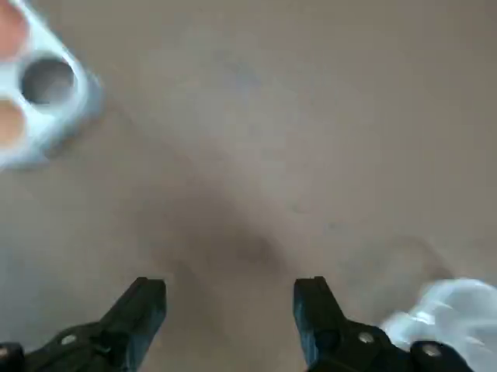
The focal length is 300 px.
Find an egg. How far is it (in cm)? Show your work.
Pixel: (11, 114)
Endpoints: (12, 103), (12, 146)
Apparent size = 146 - 103 = 43 px
Real size ≈ 3.1 cm
Distance from the camera = focal length · real size / apparent size = 300 · 3.1 / 43 = 21.6 cm
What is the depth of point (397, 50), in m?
0.250
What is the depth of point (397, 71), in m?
0.252
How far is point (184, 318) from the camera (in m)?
0.261
